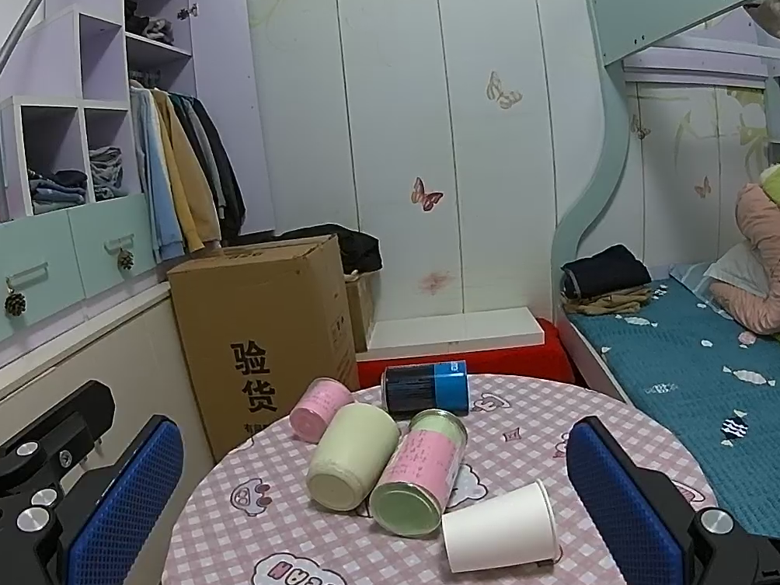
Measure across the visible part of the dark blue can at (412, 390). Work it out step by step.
Real size ~ 11.0 cm
Edges: (382, 392), (467, 387)
Apparent size = sqrt((467 - 382)**2 + (392 - 387)**2) = 85 px
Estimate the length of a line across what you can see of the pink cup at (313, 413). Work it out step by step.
Real size ~ 9.1 cm
Edges: (295, 436), (339, 383)
Apparent size = sqrt((339 - 295)**2 + (436 - 383)**2) = 69 px
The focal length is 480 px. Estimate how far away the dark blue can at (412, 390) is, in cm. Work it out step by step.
Depth = focal length * real size / apparent size = 480 * 11.0 / 85 = 62.1 cm
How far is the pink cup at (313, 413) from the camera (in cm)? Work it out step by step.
Depth = focal length * real size / apparent size = 480 * 9.1 / 69 = 63.3 cm
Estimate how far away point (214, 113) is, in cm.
175.0
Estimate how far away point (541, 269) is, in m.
1.868
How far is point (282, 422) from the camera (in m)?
0.657
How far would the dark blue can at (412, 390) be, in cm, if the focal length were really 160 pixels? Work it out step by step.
Depth = focal length * real size / apparent size = 160 * 11.0 / 85 = 20.7 cm
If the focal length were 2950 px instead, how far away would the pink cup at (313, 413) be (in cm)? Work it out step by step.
Depth = focal length * real size / apparent size = 2950 * 9.1 / 69 = 389.1 cm
